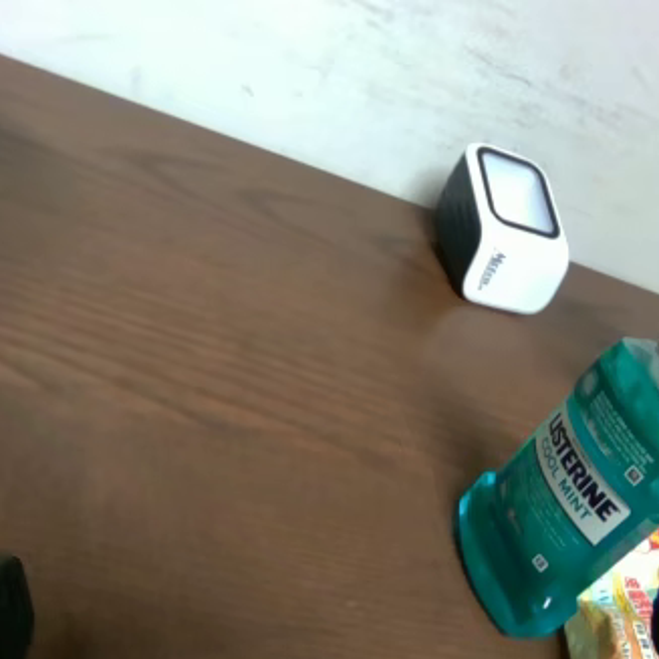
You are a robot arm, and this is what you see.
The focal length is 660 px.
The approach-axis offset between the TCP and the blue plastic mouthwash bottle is 13.4 cm.
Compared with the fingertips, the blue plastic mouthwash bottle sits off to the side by 10.9 cm to the right.
